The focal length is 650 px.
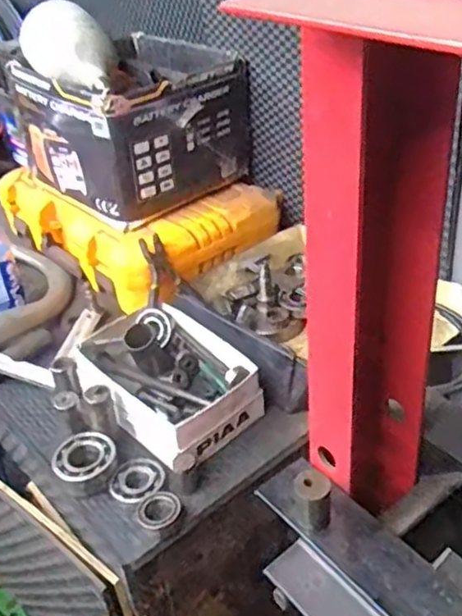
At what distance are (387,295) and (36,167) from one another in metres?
0.734

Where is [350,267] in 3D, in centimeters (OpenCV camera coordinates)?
(7.7, -2.6, 41.8)

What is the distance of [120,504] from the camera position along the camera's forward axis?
2.351ft

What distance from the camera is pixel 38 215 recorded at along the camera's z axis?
1098 mm

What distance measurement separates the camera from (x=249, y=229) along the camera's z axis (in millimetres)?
1026

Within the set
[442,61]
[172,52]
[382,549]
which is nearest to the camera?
[442,61]

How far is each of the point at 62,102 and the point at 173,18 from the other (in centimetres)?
28.0

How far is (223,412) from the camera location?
742 millimetres

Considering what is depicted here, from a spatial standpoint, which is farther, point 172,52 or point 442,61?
point 172,52

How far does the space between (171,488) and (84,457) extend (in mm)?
104

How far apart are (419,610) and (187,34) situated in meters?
0.900

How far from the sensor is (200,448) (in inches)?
29.39

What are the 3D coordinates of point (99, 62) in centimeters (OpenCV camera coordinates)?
(-18.4, -34.3, 89.5)

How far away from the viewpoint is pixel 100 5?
126.6cm

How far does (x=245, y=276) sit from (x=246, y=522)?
0.385 metres

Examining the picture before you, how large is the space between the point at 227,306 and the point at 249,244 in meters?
0.158

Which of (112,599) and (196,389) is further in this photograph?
(196,389)

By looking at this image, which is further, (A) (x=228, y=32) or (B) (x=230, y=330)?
(A) (x=228, y=32)

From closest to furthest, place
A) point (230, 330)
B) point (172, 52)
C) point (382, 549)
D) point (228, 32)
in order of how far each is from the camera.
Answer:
1. point (382, 549)
2. point (230, 330)
3. point (228, 32)
4. point (172, 52)

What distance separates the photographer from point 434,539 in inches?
27.26

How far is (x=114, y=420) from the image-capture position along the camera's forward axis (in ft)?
2.521

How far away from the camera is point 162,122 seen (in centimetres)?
89.8

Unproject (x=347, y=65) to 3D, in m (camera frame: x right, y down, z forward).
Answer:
(0.063, -0.131, 0.344)
